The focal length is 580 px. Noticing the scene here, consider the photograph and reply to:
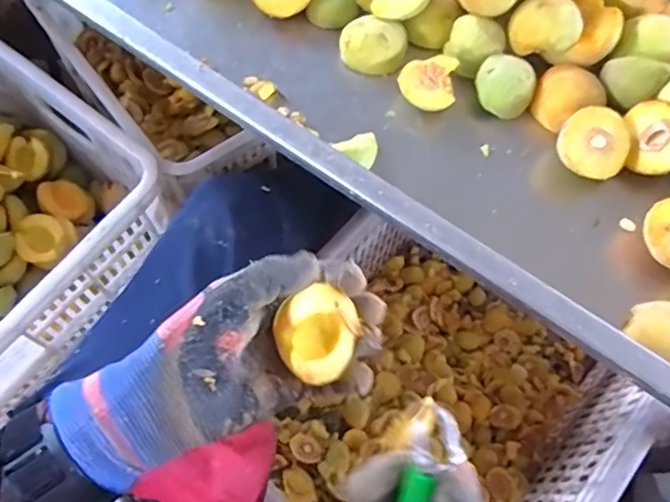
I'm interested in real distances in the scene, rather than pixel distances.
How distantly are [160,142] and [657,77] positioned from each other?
0.533 metres

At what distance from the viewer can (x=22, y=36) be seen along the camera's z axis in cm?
108.6

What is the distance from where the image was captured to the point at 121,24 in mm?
483

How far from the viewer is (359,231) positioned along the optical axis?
2.046 feet

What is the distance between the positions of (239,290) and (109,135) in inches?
16.56

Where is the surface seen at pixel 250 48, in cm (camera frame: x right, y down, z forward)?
(-8.0, -19.2, 55.4)

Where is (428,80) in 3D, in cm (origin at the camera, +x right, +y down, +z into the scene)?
(8.1, -14.7, 50.9)

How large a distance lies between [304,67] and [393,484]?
393mm

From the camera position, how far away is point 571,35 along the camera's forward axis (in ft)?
1.670

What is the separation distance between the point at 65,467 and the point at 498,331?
0.677 meters

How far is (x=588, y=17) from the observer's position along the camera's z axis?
1.743ft

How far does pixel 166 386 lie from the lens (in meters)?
0.290

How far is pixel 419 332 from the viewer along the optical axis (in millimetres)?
801

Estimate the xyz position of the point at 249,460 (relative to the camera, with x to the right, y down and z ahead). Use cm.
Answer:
(-6.7, 16.4, 44.7)

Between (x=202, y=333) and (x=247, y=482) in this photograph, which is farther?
(x=247, y=482)

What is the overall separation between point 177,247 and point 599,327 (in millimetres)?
320

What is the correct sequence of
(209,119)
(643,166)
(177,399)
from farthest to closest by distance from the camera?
(209,119), (643,166), (177,399)

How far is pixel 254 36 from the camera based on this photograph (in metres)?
0.562

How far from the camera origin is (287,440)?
654 mm

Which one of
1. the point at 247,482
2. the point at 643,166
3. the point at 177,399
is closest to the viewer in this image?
the point at 177,399

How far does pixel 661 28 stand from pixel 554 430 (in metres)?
0.485

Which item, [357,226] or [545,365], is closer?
[357,226]
